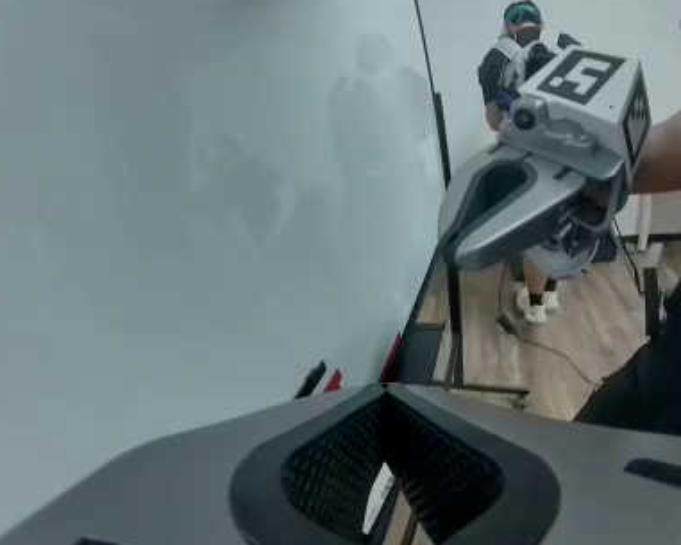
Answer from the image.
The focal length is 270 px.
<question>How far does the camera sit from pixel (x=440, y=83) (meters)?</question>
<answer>The depth is 1.589m.</answer>
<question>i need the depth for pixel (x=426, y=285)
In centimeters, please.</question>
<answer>I'd say 42.7cm.</answer>
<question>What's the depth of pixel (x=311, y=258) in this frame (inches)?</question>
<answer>Depth: 7.1in.</answer>
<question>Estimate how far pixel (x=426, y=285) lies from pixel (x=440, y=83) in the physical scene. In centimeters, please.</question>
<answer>I get 189.4cm.</answer>
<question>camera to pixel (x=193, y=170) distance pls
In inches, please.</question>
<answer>I'd say 4.2in.</answer>
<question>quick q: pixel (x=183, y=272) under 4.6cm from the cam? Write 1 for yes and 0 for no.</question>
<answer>0</answer>
